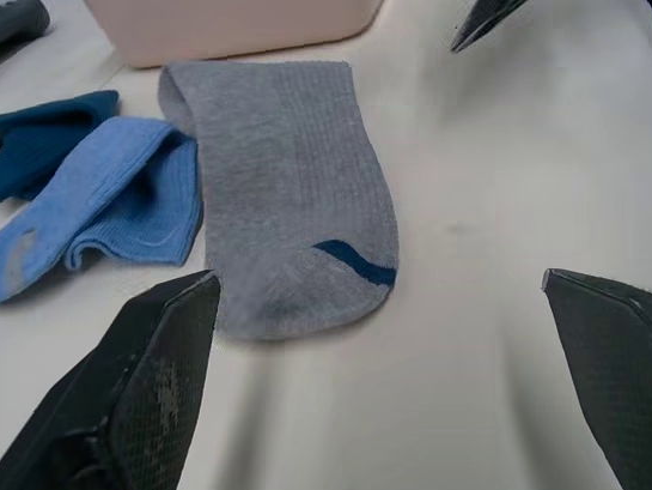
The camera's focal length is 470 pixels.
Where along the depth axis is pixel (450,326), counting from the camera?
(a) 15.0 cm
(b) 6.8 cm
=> a
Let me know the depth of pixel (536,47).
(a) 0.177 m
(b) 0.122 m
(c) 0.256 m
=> c
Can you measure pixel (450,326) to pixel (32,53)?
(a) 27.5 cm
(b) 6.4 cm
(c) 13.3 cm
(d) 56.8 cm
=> d
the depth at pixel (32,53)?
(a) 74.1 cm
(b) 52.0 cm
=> b
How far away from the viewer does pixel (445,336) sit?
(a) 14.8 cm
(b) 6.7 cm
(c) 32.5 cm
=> a
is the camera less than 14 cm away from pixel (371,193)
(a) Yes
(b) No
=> b
